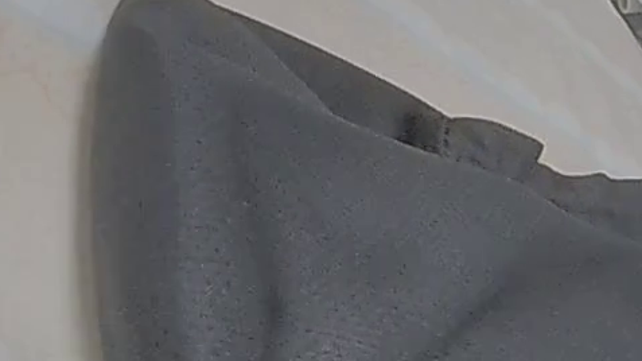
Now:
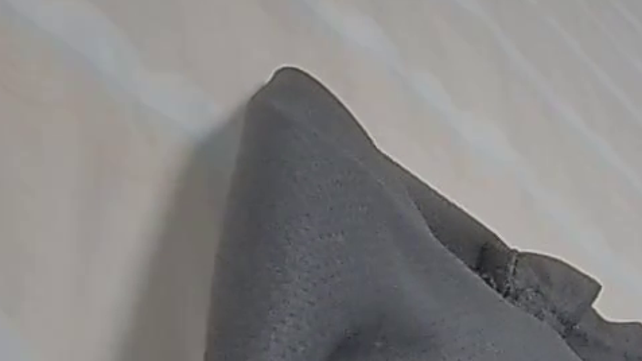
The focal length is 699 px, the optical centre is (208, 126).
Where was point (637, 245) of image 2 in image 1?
out of view
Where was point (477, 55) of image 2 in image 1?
out of view
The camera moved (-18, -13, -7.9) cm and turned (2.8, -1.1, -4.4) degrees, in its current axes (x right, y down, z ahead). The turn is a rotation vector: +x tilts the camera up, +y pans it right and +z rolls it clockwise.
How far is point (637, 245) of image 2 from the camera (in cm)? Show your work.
In image 1: out of view, so can't triangulate
Depth ≈ 30.0 cm
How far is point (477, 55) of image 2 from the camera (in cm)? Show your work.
In image 1: out of view, so can't triangulate
Depth ≈ 27.9 cm
